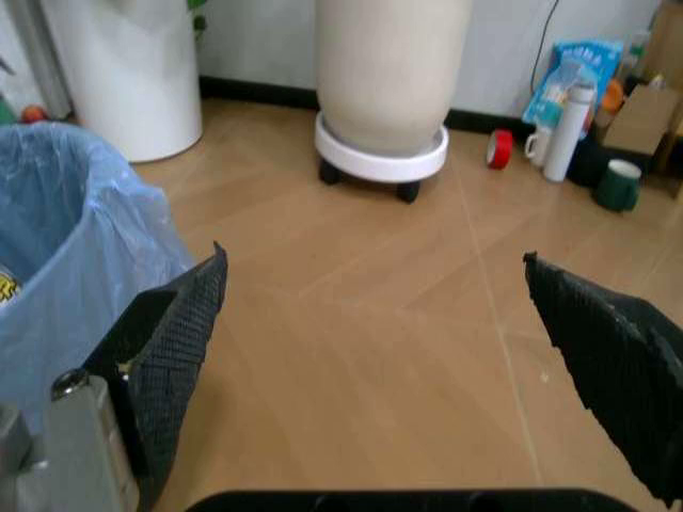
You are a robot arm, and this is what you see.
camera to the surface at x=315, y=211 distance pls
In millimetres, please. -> roughly 904 millimetres
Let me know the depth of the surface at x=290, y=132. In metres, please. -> roughly 1.221 metres
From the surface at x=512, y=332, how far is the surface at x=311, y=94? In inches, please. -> roughly 39.5 inches
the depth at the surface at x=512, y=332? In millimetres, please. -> roughly 678 millimetres
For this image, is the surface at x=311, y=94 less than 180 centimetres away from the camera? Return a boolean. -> true
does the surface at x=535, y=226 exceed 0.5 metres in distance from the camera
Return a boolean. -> true
